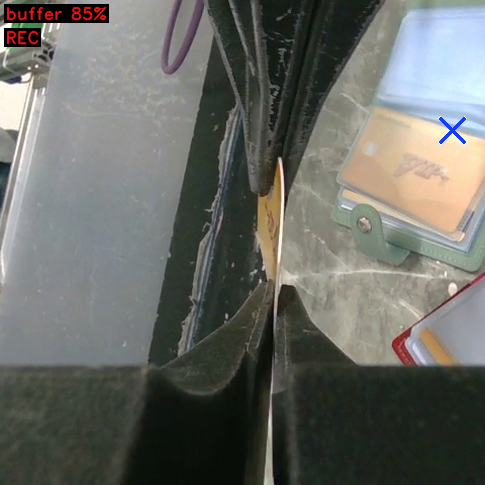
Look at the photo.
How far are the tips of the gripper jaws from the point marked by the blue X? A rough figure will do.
around 165mm
